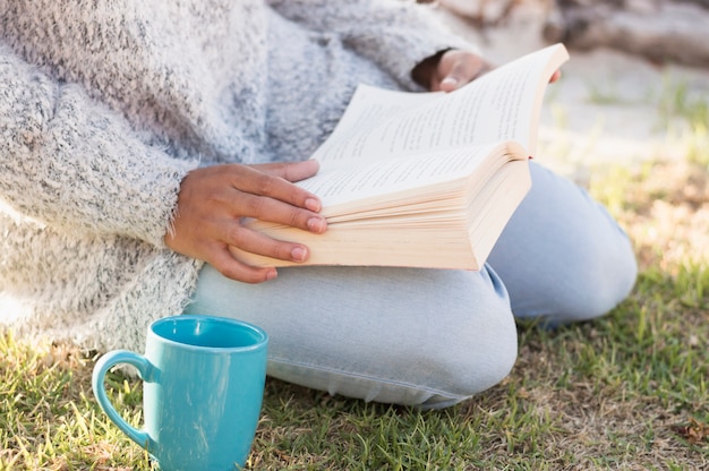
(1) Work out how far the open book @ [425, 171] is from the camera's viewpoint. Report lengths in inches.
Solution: 38.3
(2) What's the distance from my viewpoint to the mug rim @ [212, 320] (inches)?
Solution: 38.0
